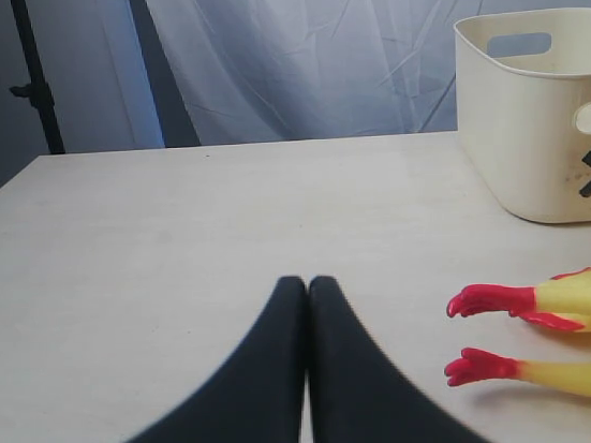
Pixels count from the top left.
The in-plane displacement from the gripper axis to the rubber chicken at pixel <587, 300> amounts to 18.8 centimeters to the right and 13.4 centimeters down.
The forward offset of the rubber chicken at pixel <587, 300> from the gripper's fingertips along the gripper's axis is 20.4 centimeters.
